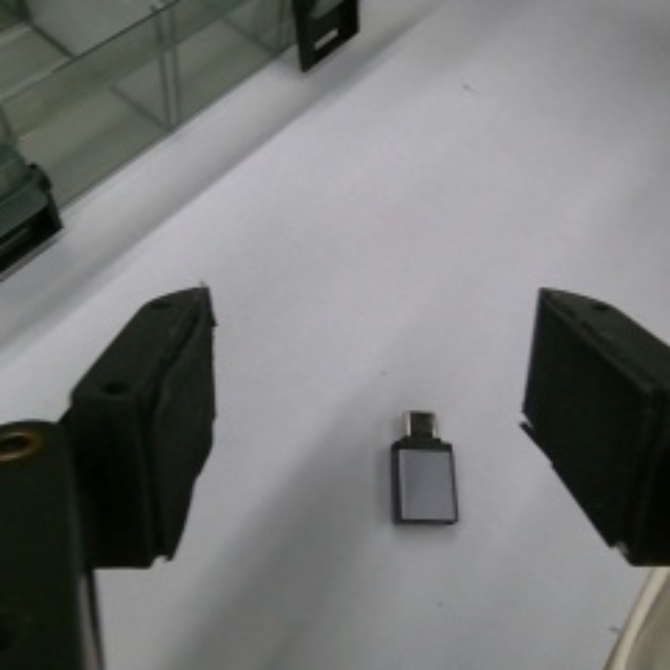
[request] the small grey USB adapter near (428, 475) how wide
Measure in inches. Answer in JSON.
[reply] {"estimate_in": 0.6}
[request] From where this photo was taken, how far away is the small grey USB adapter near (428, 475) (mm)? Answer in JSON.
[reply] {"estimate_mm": 140}
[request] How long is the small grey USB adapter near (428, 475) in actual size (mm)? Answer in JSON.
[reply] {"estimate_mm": 26}
